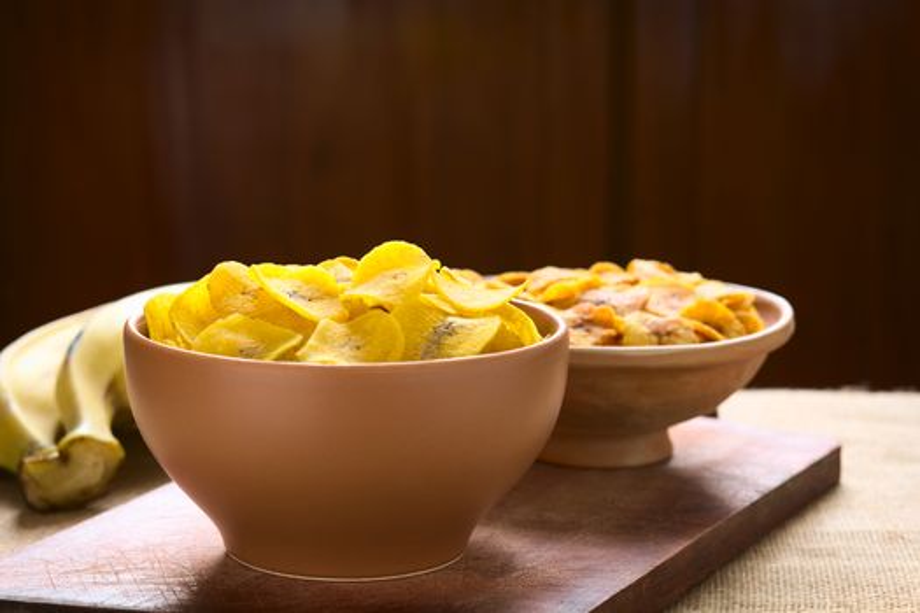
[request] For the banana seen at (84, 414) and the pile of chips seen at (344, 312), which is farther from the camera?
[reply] banana
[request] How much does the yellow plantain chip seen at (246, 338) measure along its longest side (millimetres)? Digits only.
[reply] 35
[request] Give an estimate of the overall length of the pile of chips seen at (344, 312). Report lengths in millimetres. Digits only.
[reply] 128
